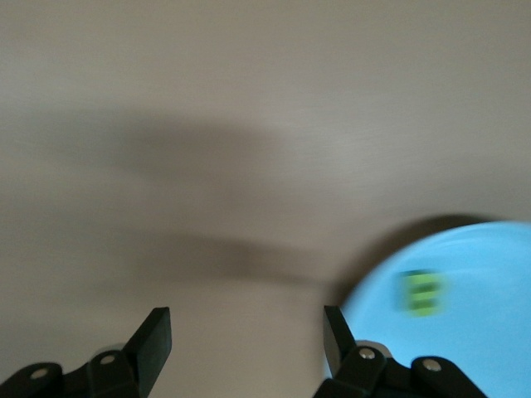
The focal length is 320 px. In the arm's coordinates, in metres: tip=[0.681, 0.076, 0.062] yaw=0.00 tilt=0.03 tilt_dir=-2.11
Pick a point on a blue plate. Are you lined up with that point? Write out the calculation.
Blue plate: pixel (465, 331)
Spot straight below the gripper: (252, 272)
Error right in the picture: about 0.151 m
Error up in the picture: about -0.044 m
Picture right, in the arm's axes = (cos(yaw), sin(yaw)) = (cos(0.00), sin(0.00)) = (1.000, 0.000)
Picture up, in the arm's axes = (-sin(yaw), cos(yaw)) = (0.000, 1.000)
Move = error right * picture right + error up * picture up = 0.151 * (1.000, 0.000) + (-0.044) * (0.000, 1.000) = (0.151, -0.044) m
Target = tip + move = (0.681, 0.076) + (0.151, -0.044) = (0.832, 0.032) m
Length of the move = sqrt(0.151^2 + (-0.044)^2) = 0.157 m
Lined up (within 0.02 m)? 0.157 >= 0.02, so no
